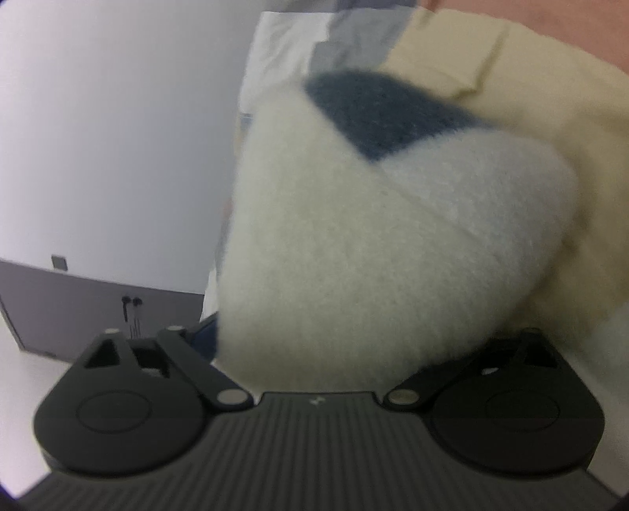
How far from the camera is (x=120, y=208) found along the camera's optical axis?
1.06m

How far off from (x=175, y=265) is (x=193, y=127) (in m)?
0.69

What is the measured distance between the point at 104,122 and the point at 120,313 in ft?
3.73

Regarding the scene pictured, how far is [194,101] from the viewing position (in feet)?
2.96

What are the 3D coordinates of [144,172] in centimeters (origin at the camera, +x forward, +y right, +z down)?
(100.5, -71.1, -31.2)

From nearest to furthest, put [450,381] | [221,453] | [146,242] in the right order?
[221,453], [450,381], [146,242]

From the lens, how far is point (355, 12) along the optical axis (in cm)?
22.4

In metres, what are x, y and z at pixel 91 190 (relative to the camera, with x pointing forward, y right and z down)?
(0.957, -0.981, -0.256)

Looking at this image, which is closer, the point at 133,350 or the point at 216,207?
the point at 133,350

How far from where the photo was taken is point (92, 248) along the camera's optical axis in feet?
3.68

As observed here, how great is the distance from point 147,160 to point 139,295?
0.82 m

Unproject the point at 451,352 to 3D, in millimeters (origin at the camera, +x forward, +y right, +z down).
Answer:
(76, 38, 30)

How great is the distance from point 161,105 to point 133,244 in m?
0.67

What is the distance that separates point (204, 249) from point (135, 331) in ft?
2.82

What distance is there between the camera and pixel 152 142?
0.94 m

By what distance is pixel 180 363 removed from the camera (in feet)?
0.23

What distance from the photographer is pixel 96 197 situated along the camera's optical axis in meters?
0.98

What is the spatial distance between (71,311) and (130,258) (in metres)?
0.70

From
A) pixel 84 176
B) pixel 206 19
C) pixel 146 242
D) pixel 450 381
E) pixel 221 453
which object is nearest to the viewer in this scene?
pixel 221 453

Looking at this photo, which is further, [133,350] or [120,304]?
[120,304]

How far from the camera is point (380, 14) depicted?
191 mm

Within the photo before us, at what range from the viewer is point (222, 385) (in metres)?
0.06

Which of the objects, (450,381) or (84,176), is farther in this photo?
(84,176)
